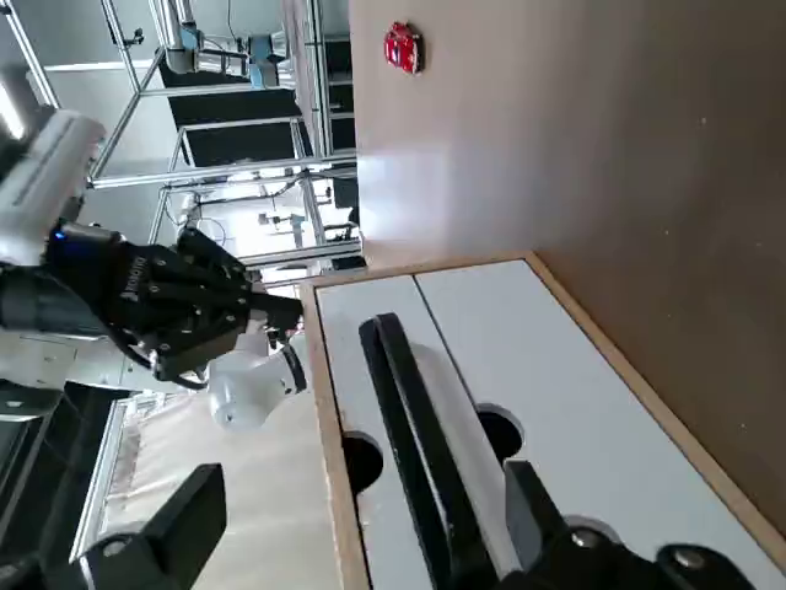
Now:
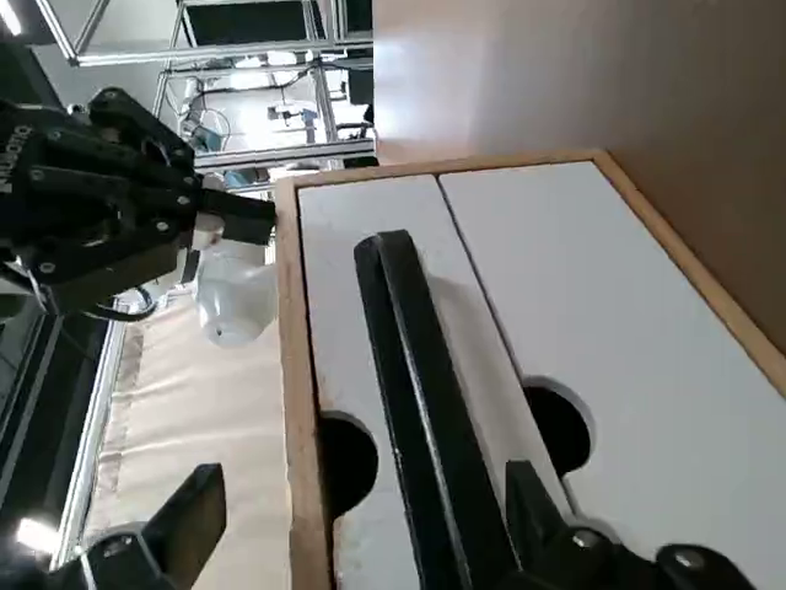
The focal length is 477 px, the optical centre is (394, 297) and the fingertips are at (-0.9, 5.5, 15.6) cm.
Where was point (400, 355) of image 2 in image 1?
[395, 393]
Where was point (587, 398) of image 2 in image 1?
[519, 415]
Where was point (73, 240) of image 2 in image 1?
[174, 330]
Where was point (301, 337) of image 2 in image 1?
[327, 387]
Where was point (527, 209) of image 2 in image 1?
[477, 295]
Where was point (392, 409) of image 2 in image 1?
[391, 425]
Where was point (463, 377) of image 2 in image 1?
[436, 407]
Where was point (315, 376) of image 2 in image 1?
[338, 411]
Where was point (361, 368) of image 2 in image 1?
[369, 404]
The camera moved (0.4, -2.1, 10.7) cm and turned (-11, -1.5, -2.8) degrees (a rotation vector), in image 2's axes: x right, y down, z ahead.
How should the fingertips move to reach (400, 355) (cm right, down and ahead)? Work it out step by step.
Same point in image 1: (395, 393)
Lens distortion: small
Corrected for the turn = (395, 393) rotated by (11, 1.5, 2.8) degrees = (405, 300)
Disparity in y = 300 - 355 = -55 px
Pixels from centre = 300 - 297 = 3 px
Depth = (focal length * move down - pixels from centre * move ahead) / disparity = (477 * (-2.1) - 3 * 10.7) / (-55) = (-1001.7 - 32.1) / (-55) = -1033.8 / (-55) = 18.8 cm
Right of the camera = (x - centre x) * depth / focal length = (400 - 394) * 18.8 / 477 = 0.2 cm
Down from the camera = (y - centre y) * depth / focal length = (355 - 297) * 18.8 / 477 = 2.3 cm
Offset = (right, down, depth) - fingertips = (0.2, 2.3, 18.8) - (-0.9, 5.5, 15.6) = (1.1, -3.2, 3.2) cm
Between the fingers? no
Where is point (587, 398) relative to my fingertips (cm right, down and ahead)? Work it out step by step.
Same point in image 1: (519, 415)
Lens distortion: small
Corrected for the turn = (519, 415) rotated by (11, 1.5, 2.8) degrees = (525, 328)
Disparity in y = 328 - 398 = -70 px
Pixels from centre = 328 - 297 = 31 px
Depth = (focal length * move down - pixels from centre * move ahead) / disparity = (477 * (-2.1) - 31 * 10.7) / (-70) = (-1001.7 - 331.7) / (-70) = -1333.4 / (-70) = 19.0 cm
Right of the camera = (x - centre x) * depth / focal length = (587 - 394) * 19.0 / 477 = 7.7 cm
Down from the camera = (y - centre y) * depth / focal length = (398 - 297) * 19.0 / 477 = 4.0 cm
Offset = (right, down, depth) - fingertips = (7.7, 4.0, 19.0) - (-0.9, 5.5, 15.6) = (8.6, -1.5, 3.4) cm
Between the fingers? no
